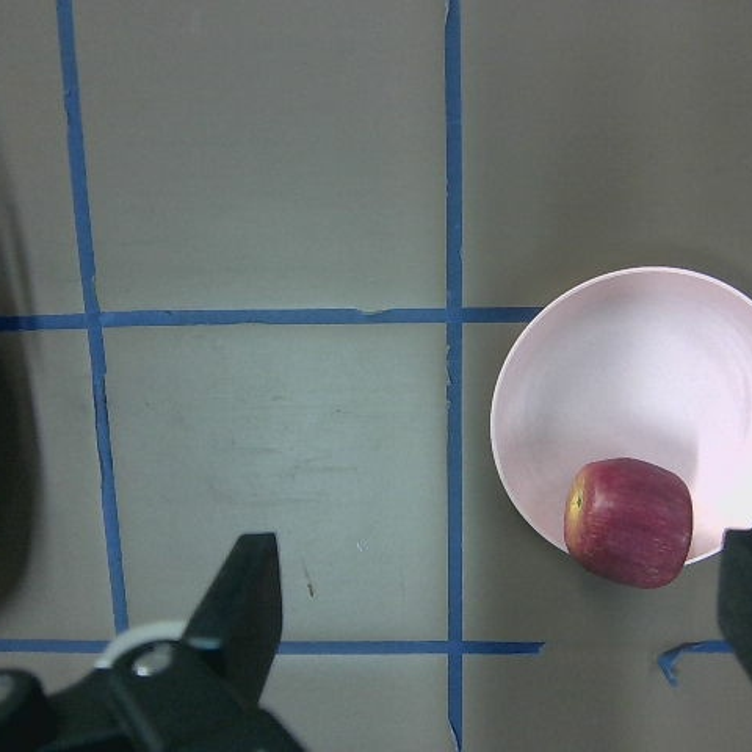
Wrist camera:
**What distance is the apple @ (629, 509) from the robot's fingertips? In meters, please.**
0.283

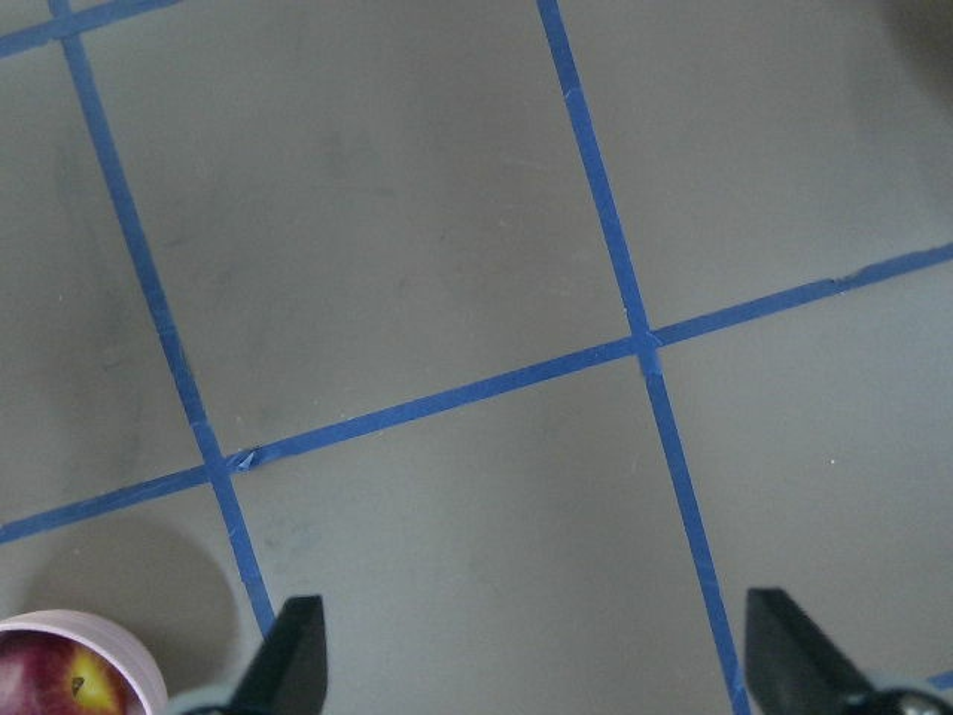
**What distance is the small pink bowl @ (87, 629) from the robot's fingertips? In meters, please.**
0.278

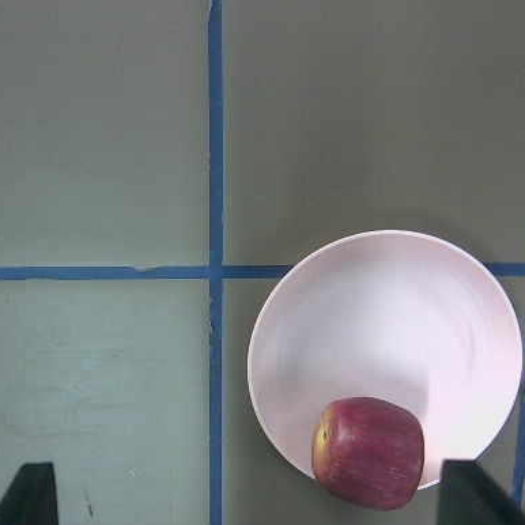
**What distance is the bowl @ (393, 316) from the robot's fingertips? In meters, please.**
0.345

